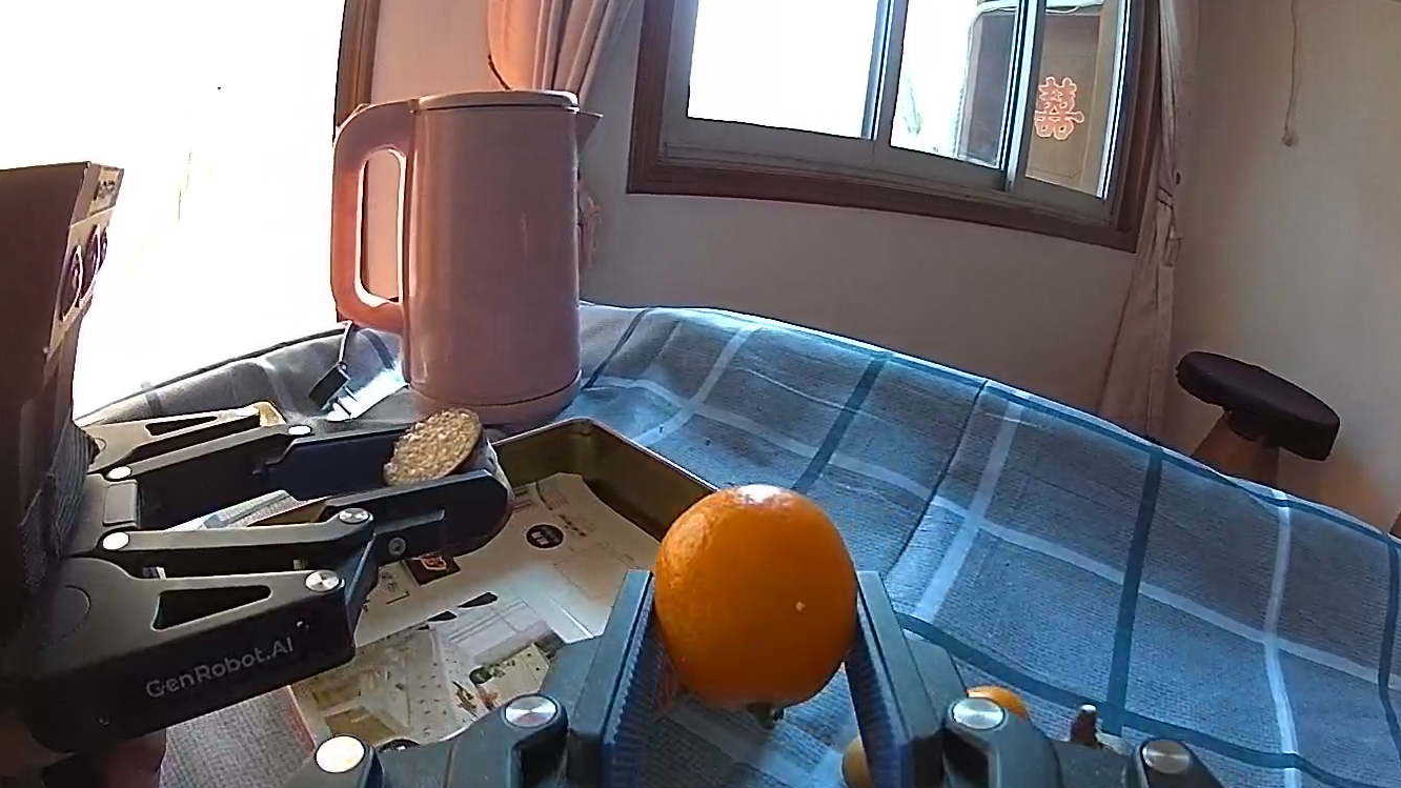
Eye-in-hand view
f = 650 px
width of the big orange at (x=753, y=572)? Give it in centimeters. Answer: 3 cm.
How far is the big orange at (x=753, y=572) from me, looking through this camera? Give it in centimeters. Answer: 10 cm.
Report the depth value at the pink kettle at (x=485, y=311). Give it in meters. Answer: 0.41 m.
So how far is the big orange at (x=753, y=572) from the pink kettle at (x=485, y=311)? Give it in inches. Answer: 15 in.
